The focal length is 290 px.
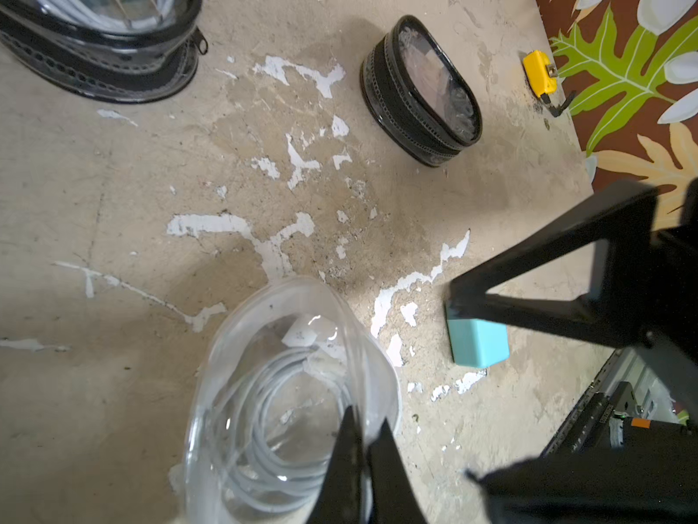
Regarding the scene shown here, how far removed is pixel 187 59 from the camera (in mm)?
142

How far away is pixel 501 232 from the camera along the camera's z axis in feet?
0.96

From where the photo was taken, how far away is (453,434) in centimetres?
20.5

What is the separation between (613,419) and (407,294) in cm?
33.5

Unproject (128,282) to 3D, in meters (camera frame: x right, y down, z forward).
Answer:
(-0.088, 0.008, 0.122)

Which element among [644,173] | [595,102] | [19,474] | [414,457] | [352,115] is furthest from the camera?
[595,102]

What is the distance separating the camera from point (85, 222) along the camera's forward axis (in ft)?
0.39

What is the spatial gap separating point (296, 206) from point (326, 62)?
107 mm

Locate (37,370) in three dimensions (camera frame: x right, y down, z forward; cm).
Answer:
(-10.5, 3.4, 10.4)

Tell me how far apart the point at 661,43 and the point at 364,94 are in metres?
0.60

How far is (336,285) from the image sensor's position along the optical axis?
0.573 feet

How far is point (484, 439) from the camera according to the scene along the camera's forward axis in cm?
22.2

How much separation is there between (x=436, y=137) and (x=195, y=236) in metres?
0.17

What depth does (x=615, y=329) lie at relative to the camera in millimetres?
119

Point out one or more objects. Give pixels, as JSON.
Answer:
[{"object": "clear-rimmed pouch", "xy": [282, 363]}]

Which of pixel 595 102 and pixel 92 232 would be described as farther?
pixel 595 102

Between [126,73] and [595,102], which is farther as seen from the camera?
[595,102]

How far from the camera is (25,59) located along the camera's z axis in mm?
113
